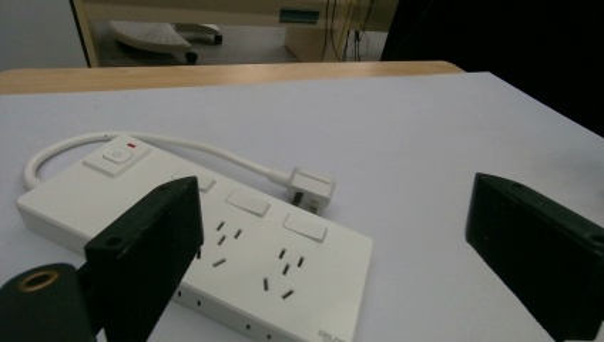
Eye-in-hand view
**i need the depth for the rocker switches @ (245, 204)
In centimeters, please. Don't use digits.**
twenty-two centimetres

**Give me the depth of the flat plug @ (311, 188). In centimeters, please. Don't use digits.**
twenty-four centimetres

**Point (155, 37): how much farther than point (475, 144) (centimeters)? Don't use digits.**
one hundred twenty-one centimetres

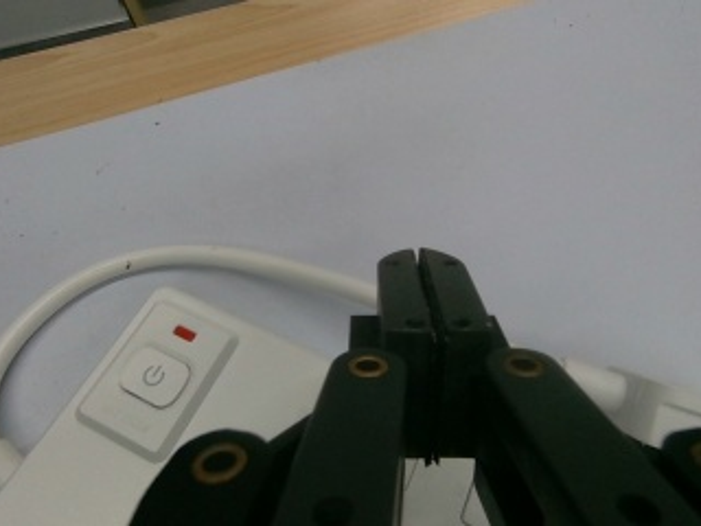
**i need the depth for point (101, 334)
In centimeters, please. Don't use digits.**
seventeen centimetres

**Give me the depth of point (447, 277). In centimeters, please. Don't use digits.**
nine centimetres

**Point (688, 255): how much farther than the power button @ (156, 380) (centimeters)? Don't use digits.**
four centimetres

